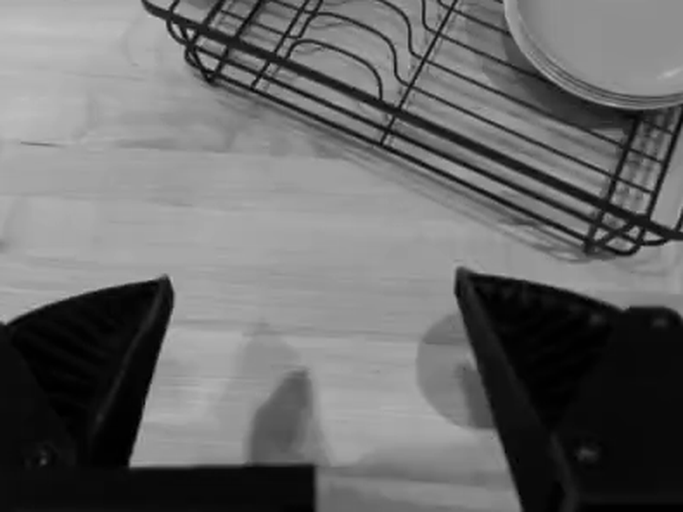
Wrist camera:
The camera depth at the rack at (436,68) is 51 cm.
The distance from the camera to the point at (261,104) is 49 cm.
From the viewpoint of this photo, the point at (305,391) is 43 cm away.
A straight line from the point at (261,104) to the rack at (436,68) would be 14 cm long.
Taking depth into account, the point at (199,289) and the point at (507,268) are 22 cm apart.
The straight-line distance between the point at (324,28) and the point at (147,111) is 16 cm.
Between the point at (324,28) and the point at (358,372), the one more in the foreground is the point at (358,372).
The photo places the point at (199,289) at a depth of 45 cm.
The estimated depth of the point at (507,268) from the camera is 46 cm.
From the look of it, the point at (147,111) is 49 cm from the camera.
